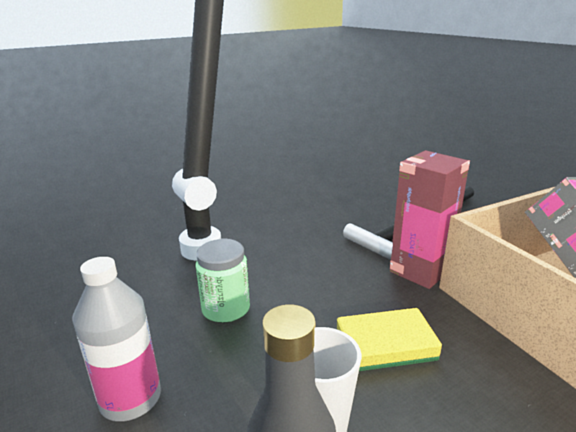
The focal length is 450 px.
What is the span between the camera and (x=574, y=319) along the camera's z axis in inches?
18.98

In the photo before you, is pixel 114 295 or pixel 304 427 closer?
pixel 304 427

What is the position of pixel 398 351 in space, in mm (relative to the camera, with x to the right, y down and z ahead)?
(129, 157, 522)

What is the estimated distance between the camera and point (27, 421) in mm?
474

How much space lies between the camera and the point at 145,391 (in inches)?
18.54

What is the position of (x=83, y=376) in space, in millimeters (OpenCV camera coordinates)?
(-241, 189, 529)

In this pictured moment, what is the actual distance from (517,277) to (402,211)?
0.582ft

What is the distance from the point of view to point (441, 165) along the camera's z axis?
613 mm

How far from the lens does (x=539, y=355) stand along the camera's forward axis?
20.98 inches

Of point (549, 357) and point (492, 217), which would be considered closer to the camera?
point (549, 357)

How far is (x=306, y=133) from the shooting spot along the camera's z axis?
1402 mm

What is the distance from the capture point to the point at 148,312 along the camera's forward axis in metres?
0.632

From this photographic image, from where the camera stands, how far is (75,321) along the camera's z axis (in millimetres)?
428

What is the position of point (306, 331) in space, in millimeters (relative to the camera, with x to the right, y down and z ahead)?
(10, 65, 251)

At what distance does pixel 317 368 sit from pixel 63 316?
390 mm

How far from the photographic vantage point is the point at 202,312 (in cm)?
61.6

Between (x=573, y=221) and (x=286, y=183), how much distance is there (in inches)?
24.61

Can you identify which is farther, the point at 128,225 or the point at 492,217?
the point at 128,225

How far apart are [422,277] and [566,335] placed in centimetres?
20.8

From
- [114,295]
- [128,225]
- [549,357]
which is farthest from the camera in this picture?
[128,225]

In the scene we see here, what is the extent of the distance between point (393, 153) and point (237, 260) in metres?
0.769

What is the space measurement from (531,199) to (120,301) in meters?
0.586

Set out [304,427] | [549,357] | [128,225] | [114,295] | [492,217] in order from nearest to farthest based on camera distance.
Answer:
[304,427]
[114,295]
[549,357]
[492,217]
[128,225]
